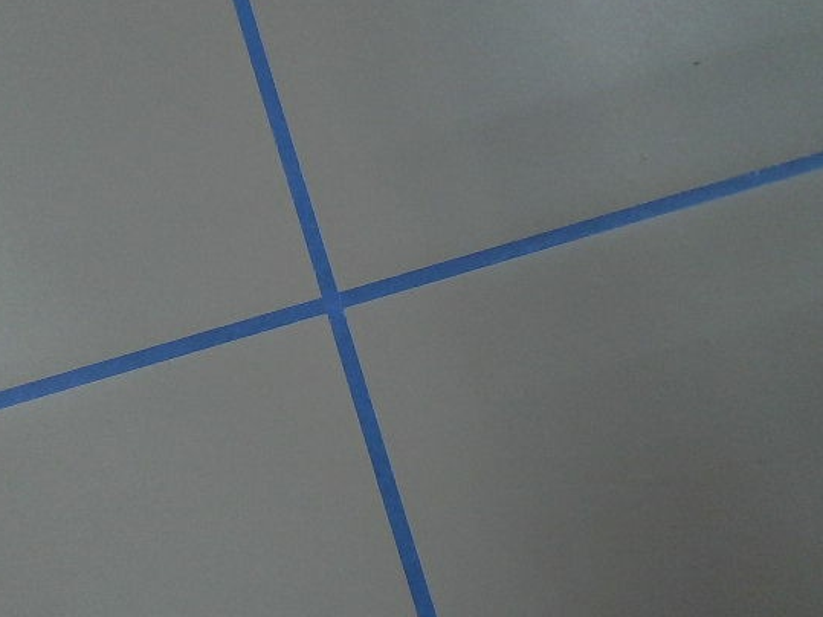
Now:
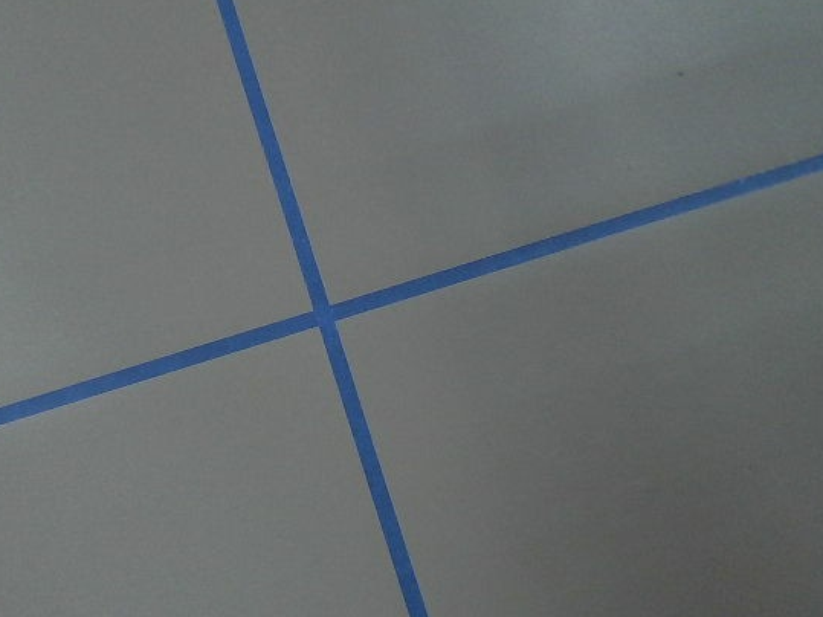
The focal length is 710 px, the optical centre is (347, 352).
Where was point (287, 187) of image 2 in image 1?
[296, 171]
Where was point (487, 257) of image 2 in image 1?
[498, 246]
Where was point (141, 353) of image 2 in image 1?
[146, 338]
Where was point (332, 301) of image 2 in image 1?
[340, 288]
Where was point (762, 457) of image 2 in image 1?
[772, 452]
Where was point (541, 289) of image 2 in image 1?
[552, 279]
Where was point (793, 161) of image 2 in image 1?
[808, 153]
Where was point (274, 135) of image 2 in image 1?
[283, 118]
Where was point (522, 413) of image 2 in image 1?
[531, 404]
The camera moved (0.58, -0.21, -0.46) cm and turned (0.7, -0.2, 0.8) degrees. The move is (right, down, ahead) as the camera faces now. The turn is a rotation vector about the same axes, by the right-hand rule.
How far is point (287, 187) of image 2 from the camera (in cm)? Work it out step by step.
In image 1: (296, 171)
Lens distortion: small
Corrected for the turn = (296, 171) rotated by (-0.7, 0.2, -0.8) degrees = (296, 181)
Parallax in x = 296 - 287 = 9 px, too small to triangulate
Depth by eye ≈ 43.2 cm
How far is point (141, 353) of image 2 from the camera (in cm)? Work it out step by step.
In image 1: (146, 338)
Lens distortion: small
Corrected for the turn = (146, 338) rotated by (-0.7, 0.2, -0.8) degrees = (149, 349)
Parallax in x = 149 - 141 = 8 px, too small to triangulate
Depth by eye ≈ 41.9 cm
